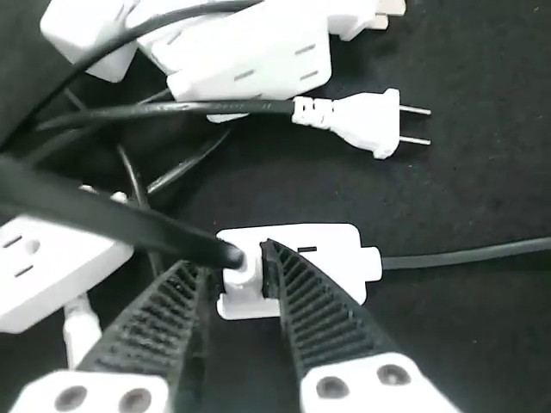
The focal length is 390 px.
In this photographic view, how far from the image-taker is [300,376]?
0.261 ft

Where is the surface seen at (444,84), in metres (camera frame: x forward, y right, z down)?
(0.152, 0.067, -0.045)

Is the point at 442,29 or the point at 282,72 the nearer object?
the point at 282,72

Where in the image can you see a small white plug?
(242,271)

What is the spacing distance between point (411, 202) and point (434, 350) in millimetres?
53

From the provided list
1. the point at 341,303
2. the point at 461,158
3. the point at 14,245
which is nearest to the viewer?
the point at 341,303

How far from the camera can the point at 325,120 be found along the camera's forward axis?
13.7cm

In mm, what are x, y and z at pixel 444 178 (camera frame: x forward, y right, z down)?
(147, 65, -8)

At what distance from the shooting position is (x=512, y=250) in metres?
0.142

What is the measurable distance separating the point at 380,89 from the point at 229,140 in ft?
0.202

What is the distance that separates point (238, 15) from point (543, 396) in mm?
168

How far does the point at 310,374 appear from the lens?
0.077 metres

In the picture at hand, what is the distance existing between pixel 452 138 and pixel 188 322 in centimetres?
11.7

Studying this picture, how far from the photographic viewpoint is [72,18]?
131mm

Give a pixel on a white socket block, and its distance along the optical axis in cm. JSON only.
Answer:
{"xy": [318, 257], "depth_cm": 12.9}

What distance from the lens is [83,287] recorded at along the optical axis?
0.424 feet

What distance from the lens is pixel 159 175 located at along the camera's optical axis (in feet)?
0.492

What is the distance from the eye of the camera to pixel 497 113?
15.0cm

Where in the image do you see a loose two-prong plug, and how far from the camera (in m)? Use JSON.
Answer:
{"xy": [366, 122], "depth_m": 0.137}

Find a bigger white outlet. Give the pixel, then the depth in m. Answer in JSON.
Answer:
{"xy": [249, 51], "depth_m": 0.125}

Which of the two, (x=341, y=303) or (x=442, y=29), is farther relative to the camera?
(x=442, y=29)
